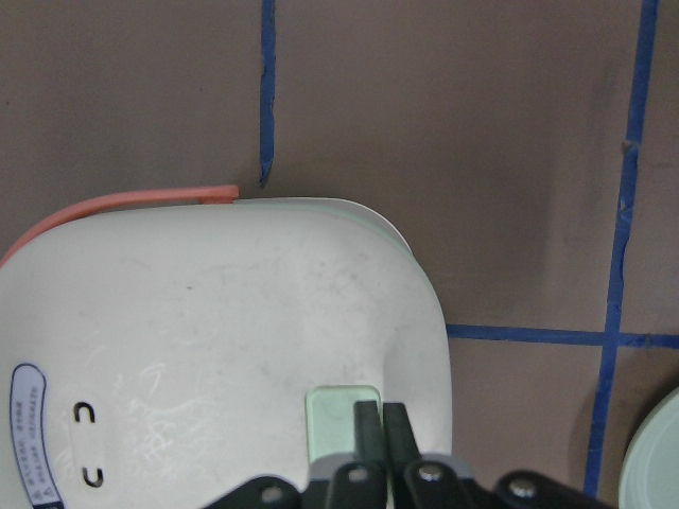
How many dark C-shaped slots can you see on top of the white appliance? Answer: Two slots
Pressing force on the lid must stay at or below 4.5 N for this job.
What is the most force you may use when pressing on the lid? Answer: You may press with at most 4.5 N.
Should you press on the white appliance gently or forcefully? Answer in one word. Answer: Gently
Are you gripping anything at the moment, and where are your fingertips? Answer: Gripping nothing; fingertips over the pale green button
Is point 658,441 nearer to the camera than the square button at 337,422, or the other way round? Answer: Looks like the square button at 337,422.
